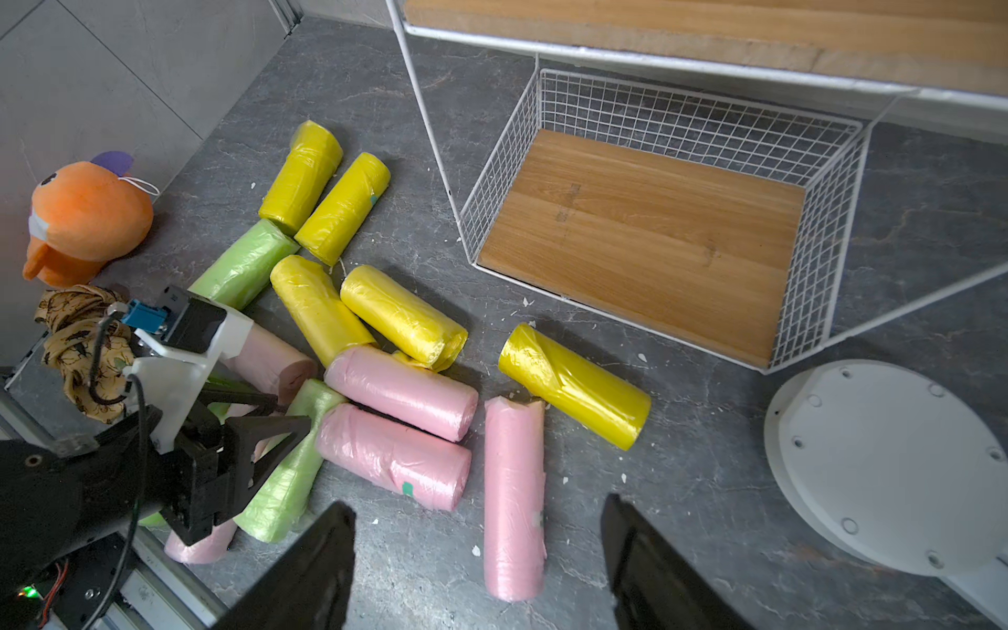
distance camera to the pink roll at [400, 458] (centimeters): 30.0
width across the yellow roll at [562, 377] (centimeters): 4.6
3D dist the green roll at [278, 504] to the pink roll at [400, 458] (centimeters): 11.5
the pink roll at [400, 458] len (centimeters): 13.8
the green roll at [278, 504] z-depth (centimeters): 30.7
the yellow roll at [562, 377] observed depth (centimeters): 30.1
